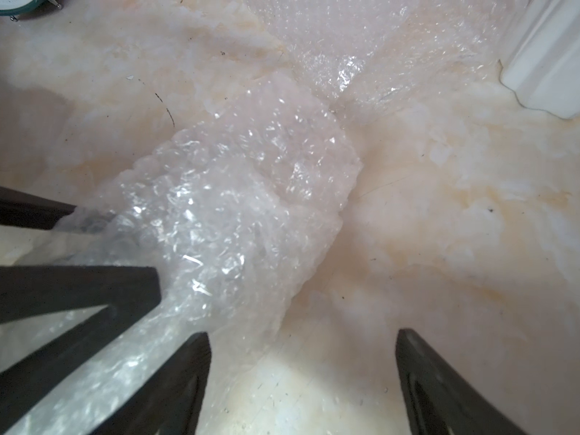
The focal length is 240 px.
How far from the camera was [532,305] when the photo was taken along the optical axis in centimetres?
13.8

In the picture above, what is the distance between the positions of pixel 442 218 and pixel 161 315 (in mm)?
170

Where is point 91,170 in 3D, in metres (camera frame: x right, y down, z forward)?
(-0.182, -0.041, 0.230)

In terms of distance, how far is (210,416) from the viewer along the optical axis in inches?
6.06

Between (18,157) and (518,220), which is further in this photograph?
(18,157)

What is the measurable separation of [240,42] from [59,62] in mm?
219

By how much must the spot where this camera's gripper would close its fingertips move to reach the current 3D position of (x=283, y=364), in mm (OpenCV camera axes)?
(-8, 37, 59)

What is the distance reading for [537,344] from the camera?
0.435 ft

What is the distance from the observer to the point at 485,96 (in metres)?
0.180

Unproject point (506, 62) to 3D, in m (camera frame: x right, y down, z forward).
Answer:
(0.151, -0.101, 0.162)

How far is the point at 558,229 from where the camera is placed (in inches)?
5.74

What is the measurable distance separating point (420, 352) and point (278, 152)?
91mm

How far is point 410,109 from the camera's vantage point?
18.8 centimetres

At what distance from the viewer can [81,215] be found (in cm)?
10.9

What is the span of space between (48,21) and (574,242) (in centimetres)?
56.6

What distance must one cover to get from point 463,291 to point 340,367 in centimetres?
8.7

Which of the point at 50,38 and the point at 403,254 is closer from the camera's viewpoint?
the point at 403,254

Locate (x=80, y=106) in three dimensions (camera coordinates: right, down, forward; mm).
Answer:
(-217, -108, 259)

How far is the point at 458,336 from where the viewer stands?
0.461 ft

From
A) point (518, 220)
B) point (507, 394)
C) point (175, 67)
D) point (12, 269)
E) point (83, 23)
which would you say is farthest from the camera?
point (83, 23)

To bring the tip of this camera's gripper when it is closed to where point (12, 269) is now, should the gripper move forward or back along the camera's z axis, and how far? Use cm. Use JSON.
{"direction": "back", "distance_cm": 2.5}

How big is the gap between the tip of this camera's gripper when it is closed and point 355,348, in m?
0.069

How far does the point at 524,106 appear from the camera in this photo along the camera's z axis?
0.167 m

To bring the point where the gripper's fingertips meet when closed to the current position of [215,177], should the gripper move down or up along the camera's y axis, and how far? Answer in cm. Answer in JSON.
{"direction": "up", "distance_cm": 6.6}

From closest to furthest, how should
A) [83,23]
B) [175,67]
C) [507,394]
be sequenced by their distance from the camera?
[507,394], [175,67], [83,23]

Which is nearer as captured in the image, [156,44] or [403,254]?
[403,254]

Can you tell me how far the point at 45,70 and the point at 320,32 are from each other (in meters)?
0.319
